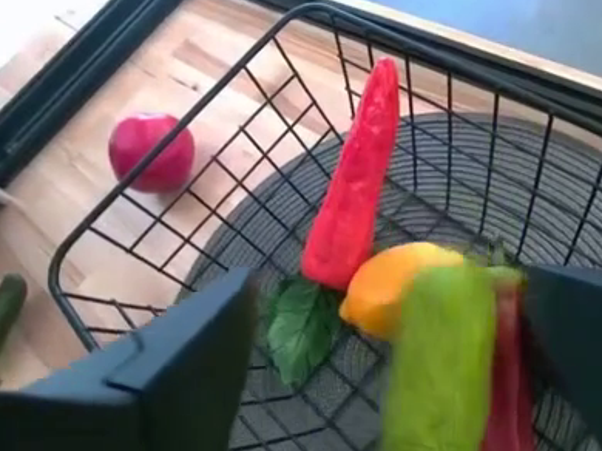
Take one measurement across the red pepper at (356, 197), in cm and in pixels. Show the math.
True size: about 12.8 cm
Edges: (324, 283), (397, 91)
Size in the image = sqrt((397 - 324)^2 + (283 - 91)^2) = 205 px
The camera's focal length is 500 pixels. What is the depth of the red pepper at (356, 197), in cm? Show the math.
Depth = focal length * true size / size in the image = 500 * 12.8 / 205 = 31.2 cm
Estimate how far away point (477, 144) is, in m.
0.366
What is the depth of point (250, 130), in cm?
43.4
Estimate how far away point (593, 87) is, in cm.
34.9
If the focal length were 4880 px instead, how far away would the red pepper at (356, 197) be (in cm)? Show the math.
Depth = focal length * true size / size in the image = 4880 * 12.8 / 205 = 304.7 cm
